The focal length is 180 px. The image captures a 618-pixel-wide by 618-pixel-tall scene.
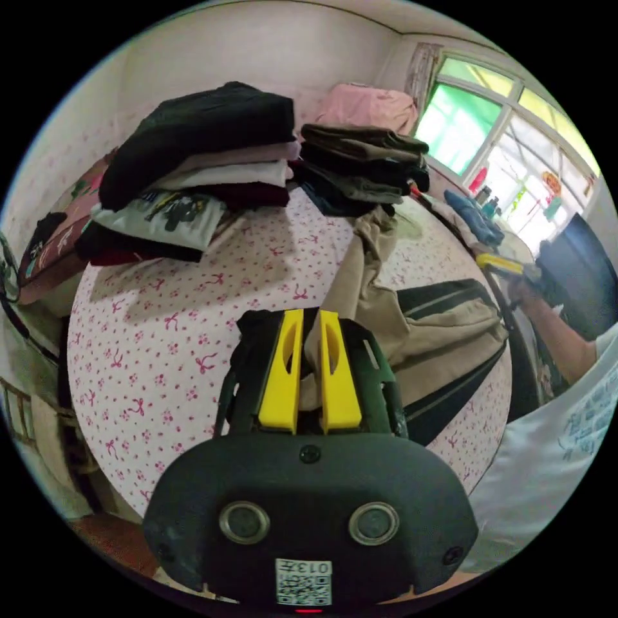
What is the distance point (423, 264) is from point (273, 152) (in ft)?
1.670

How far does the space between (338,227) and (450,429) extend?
0.572m

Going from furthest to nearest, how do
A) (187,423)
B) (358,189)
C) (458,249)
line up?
(458,249) → (358,189) → (187,423)

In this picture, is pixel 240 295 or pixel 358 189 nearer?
pixel 240 295

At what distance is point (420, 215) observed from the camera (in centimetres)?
70.7

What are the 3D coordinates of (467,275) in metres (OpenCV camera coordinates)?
(0.639, -0.155, 0.558)

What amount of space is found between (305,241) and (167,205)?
1.023ft

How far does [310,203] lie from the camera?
1.679ft

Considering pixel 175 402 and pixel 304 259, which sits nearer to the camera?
pixel 175 402

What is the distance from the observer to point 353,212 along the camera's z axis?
502 mm

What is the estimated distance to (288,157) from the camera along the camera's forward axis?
0.264m

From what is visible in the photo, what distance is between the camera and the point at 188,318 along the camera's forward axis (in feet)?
0.879

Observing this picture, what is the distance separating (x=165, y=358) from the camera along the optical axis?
0.228 m

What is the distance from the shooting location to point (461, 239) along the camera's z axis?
2.295 ft

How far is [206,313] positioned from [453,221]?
113.0 centimetres

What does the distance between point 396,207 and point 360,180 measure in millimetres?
338

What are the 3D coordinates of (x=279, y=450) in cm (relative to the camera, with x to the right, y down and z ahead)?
(-1.0, 4.3, 4.7)

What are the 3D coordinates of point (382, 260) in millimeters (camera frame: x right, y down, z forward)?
(191, -140, 445)

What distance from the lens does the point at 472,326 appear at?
0.316 m

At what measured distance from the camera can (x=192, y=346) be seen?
0.818 feet

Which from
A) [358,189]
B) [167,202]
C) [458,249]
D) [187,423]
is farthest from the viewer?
[458,249]

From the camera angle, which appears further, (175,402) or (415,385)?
(415,385)

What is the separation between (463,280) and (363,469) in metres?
0.654
